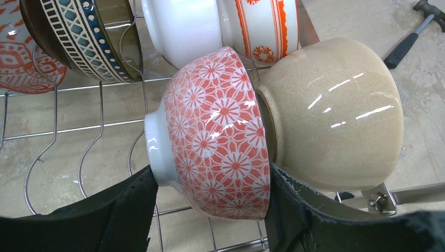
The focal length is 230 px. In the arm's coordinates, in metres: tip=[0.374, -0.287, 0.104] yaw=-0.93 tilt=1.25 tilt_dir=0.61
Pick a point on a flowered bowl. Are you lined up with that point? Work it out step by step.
Flowered bowl: at (220, 130)
Where the gripper would land if it went straight down: (214, 165)
Error right in the image: about 0.000 m
Error up in the image: about 0.003 m
Image right, in the arm's axes = (cos(yaw), sin(yaw)) = (cos(-0.93), sin(-0.93)) = (0.598, -0.802)
Image up, in the arm's axes = (-sin(yaw), cos(yaw)) = (0.802, 0.598)
Move = error right * image right + error up * image up = 0.000 * (0.598, -0.802) + 0.003 * (0.802, 0.598) = (0.002, 0.002) m
Goal = tip + move = (0.374, -0.287) + (0.002, 0.002) = (0.376, -0.285) m
Distance to move = sqrt(0.002^2 + 0.002^2) = 0.003 m
Lined up (within 0.02 m)? 0.003 < 0.02, so yes
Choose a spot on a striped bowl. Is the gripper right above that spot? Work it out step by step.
Striped bowl: at (266, 24)
Where the gripper would land if it went straight down: (214, 165)
Error right in the image: about 0.036 m
Error up in the image: about 0.109 m
Image right, in the arm's axes = (cos(yaw), sin(yaw)) = (cos(-0.93), sin(-0.93)) = (0.598, -0.802)
Image up, in the arm's axes = (-sin(yaw), cos(yaw)) = (0.802, 0.598)
Move = error right * image right + error up * image up = 0.036 * (0.598, -0.802) + 0.109 * (0.802, 0.598) = (0.109, 0.036) m
Goal = tip + move = (0.374, -0.287) + (0.109, 0.036) = (0.483, -0.251) m
Distance to move = sqrt(0.109^2 + 0.036^2) = 0.115 m
Lined up (within 0.02 m)? 0.115 >= 0.02, so no
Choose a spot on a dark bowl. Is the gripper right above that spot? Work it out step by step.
Dark bowl: at (78, 31)
Where the gripper would land if it went straight down: (214, 165)
Error right in the image: about -0.090 m
Error up in the image: about 0.076 m
Image right, in the arm's axes = (cos(yaw), sin(yaw)) = (cos(-0.93), sin(-0.93)) = (0.598, -0.802)
Image up, in the arm's axes = (-sin(yaw), cos(yaw)) = (0.802, 0.598)
Move = error right * image right + error up * image up = -0.090 * (0.598, -0.802) + 0.076 * (0.802, 0.598) = (0.007, 0.118) m
Goal = tip + move = (0.374, -0.287) + (0.007, 0.118) = (0.381, -0.169) m
Distance to move = sqrt(0.007^2 + 0.118^2) = 0.118 m
Lined up (within 0.02 m)? 0.118 >= 0.02, so no
